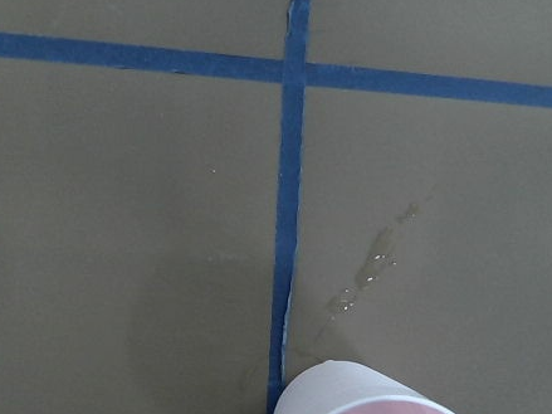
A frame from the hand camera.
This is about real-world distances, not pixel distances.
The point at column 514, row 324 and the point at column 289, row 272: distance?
My estimate is 4.4 inches.

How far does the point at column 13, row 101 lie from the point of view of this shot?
9.8 inches or so.

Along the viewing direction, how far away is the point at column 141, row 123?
Its depth is about 10.0 inches.

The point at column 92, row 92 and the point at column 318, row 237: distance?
I'd say 4.4 inches.

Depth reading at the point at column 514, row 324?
Maybe 10.6 inches.

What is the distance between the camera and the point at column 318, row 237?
About 10.2 inches.

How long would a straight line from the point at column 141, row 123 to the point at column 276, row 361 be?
roughly 4.6 inches

